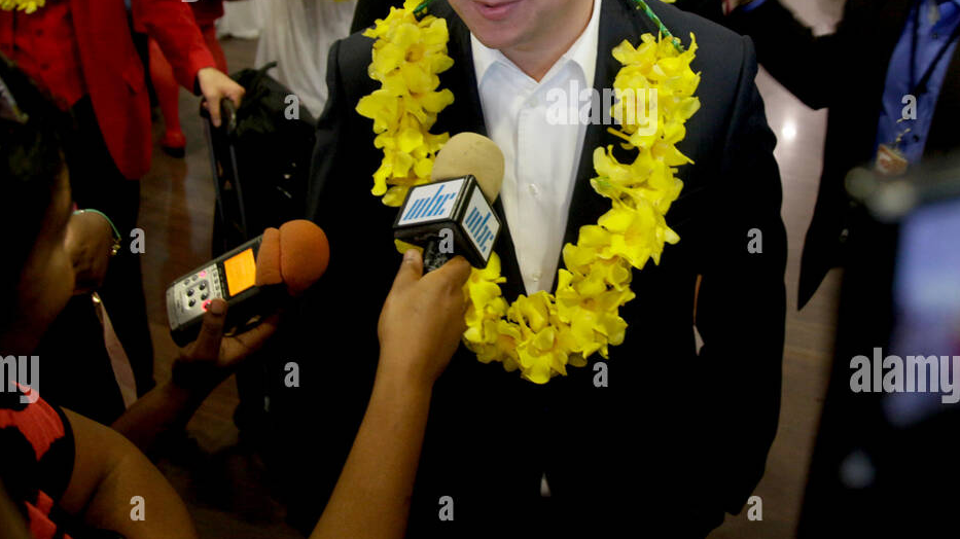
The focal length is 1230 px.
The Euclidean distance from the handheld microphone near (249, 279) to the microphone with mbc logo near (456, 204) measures 273mm.
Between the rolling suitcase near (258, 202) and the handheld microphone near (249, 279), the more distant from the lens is the rolling suitcase.
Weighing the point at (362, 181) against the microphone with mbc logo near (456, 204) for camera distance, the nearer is the microphone with mbc logo near (456, 204).
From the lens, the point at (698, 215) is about 1179mm away.
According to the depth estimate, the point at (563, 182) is 1160mm from the camera.
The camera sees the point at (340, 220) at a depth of 1167mm.
